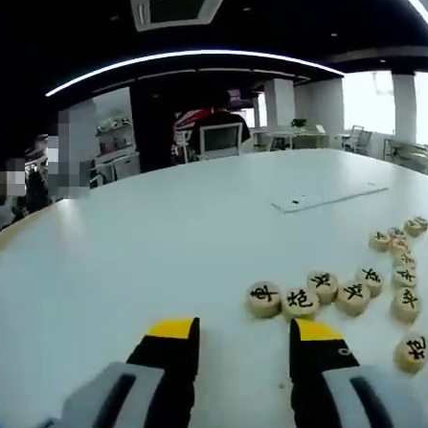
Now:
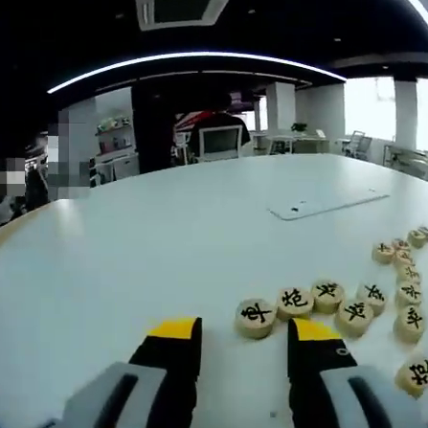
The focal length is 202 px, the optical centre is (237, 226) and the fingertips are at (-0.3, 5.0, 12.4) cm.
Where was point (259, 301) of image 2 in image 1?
[268, 284]
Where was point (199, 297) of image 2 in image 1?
[199, 294]
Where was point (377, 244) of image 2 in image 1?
[374, 233]
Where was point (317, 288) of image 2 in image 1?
[312, 280]
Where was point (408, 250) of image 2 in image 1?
[404, 238]
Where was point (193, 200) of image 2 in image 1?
[196, 196]
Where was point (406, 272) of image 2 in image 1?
[401, 258]
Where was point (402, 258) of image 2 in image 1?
[398, 245]
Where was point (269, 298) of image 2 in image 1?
[276, 281]
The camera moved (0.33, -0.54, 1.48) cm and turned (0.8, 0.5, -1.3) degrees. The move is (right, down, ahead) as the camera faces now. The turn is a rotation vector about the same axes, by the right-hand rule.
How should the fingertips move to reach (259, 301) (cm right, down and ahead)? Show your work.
Match in image 1: (268, 284)
Lens distortion: too large to triangulate
Depth ~ 13.3 cm
Right of the camera ~ 1.6 cm
Down from the camera ~ 5.2 cm
Offset = (right, down, depth) - fingertips = (1.6, 5.2, 13.3) - (-0.3, 5.0, 12.4) = (1.9, 0.2, 0.9) cm
Between the fingers? maybe
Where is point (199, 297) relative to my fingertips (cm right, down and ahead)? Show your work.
Match in image 1: (199, 294)
Lens distortion: small
With the camera's turn undone = (199, 294) rotated by (-0.8, -0.5, 1.3) degrees = (195, 296)
Shift in x = 195 - 199 = -4 px, too small to triangulate
Depth ~ 15.4 cm
Right of the camera ~ -3.1 cm
Down from the camera ~ 5.7 cm
Offset = (right, down, depth) - fingertips = (-3.1, 5.7, 15.4) - (-0.3, 5.0, 12.4) = (-2.8, 0.7, 3.0) cm
Between the fingers? no
